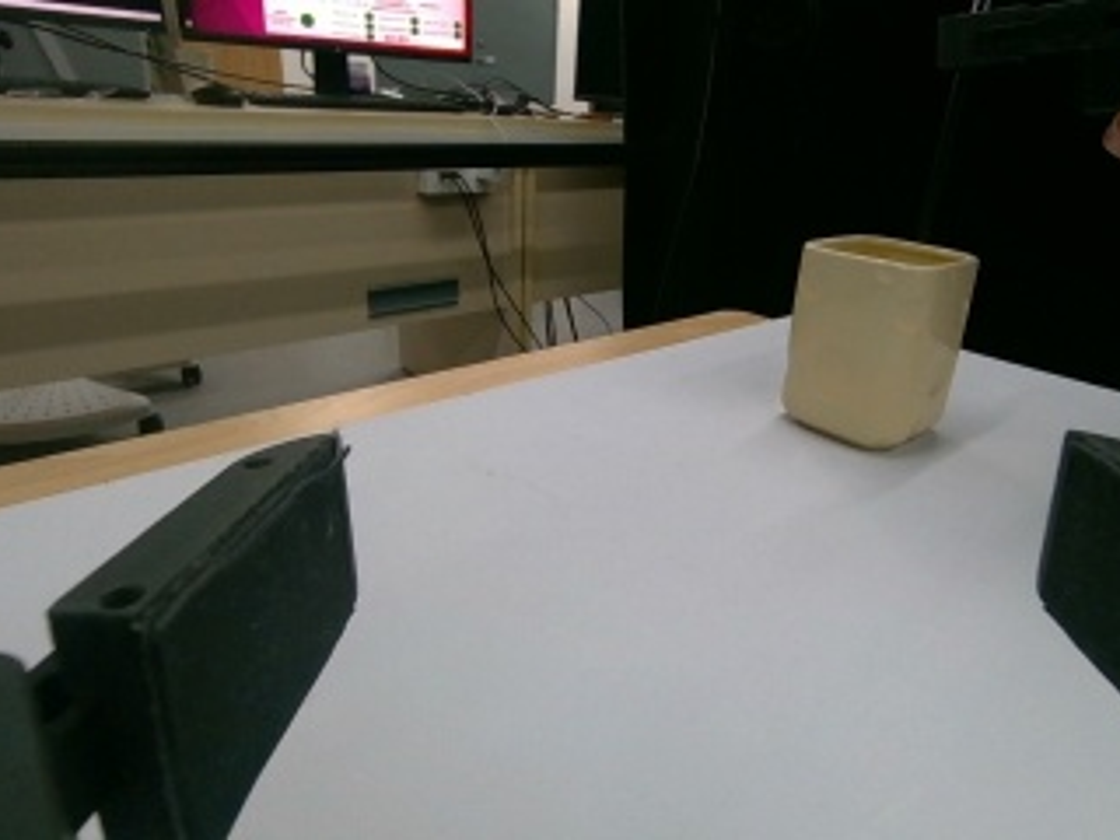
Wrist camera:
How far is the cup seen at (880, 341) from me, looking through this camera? ~41.3 centimeters
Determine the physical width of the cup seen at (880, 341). ~9.6 centimeters
